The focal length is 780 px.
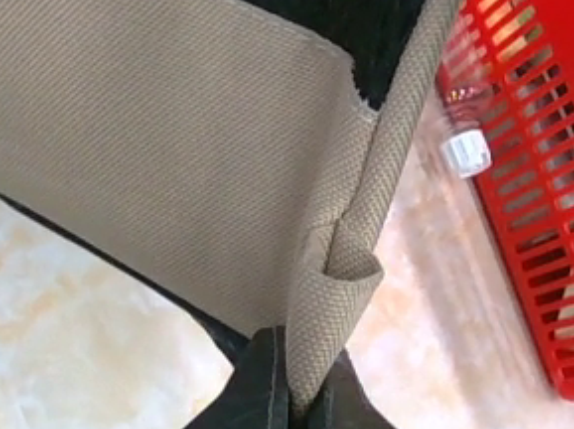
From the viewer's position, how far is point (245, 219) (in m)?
0.145

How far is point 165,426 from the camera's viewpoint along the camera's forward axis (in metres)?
0.381

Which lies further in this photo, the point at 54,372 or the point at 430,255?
the point at 430,255

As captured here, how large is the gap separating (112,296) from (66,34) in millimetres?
257

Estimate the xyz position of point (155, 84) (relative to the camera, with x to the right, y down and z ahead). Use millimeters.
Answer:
(-24, -24, 147)

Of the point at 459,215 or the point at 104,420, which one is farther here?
the point at 459,215

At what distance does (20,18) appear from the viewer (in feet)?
0.506

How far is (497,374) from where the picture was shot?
0.558m

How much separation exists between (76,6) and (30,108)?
25mm

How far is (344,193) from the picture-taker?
115 millimetres

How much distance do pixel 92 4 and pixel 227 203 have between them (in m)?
0.045

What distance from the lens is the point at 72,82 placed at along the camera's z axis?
0.154m

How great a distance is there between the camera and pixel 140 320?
1.301 feet

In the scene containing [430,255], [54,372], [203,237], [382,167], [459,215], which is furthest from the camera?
[459,215]

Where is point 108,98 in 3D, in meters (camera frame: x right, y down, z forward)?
(-0.035, -0.022, 0.152)

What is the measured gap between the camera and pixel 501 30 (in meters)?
0.593

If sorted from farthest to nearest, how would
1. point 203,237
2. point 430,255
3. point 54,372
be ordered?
1. point 430,255
2. point 54,372
3. point 203,237

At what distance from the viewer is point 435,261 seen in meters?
0.565

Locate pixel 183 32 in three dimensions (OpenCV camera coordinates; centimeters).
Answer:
(-1.9, -3.3, 14.2)

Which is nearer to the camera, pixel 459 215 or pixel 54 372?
pixel 54 372

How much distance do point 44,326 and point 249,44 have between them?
26.4 centimetres

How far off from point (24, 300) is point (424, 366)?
269mm

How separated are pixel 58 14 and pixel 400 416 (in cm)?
38.9
